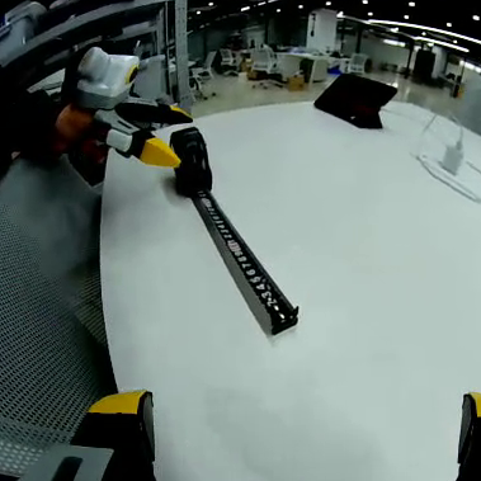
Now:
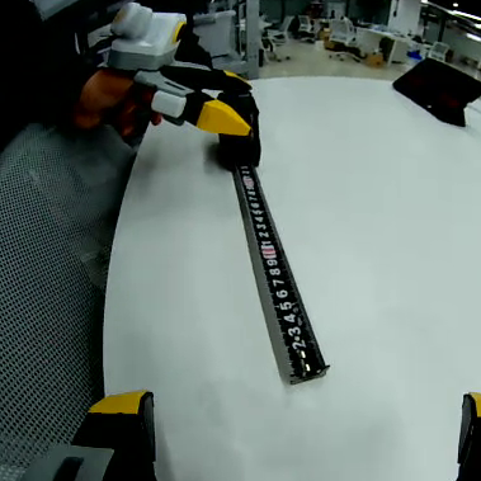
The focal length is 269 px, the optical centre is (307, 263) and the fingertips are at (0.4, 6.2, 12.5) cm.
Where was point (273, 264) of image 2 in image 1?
[247, 266]
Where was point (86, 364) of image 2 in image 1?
[87, 366]
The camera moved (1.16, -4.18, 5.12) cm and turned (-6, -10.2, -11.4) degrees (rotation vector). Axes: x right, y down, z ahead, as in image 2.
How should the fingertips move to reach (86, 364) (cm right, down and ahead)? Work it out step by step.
Same point in image 1: (87, 366)
Lens distortion: too large to triangulate
Depth by eye ≈ 14.2 cm
Right of the camera ≈ -16.7 cm
Down from the camera ≈ 7.7 cm
From the fingertips = (right, down, depth) − fingertips = (-16.7, 7.7, 14.2) − (0.4, 6.2, 12.5) = (-17.1, 1.5, 1.7) cm
Would the fingertips close on that exact spot? no
